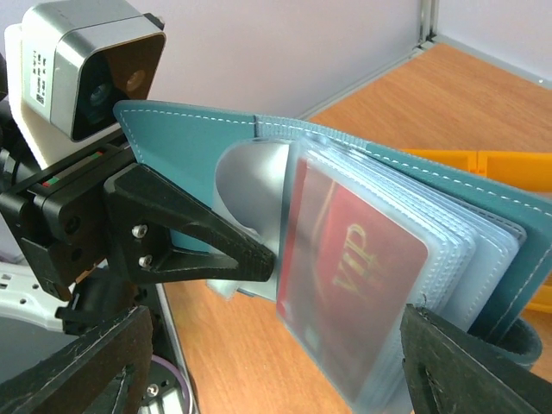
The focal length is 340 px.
To center the red card on the gripper's axis, what sideways and vertical motion is required?
[A] right by 2.5 cm, up by 0.8 cm [B] left by 2.5 cm, up by 0.8 cm
=> A
How far ahead of your fingertips is the red card, counting only the way the gripper faces?
[A] 3.7 cm [B] 1.8 cm
=> B
